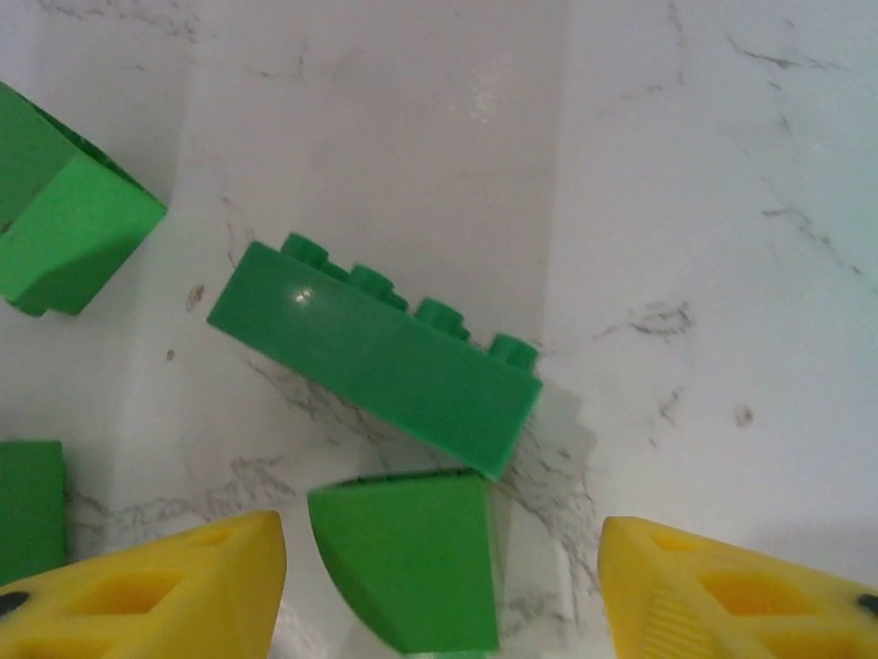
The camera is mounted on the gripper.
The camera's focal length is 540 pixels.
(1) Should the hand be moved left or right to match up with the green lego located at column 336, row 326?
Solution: left
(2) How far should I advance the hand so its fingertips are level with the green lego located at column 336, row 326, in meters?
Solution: 0.023m
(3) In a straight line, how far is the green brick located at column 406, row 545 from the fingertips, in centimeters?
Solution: 0.6cm
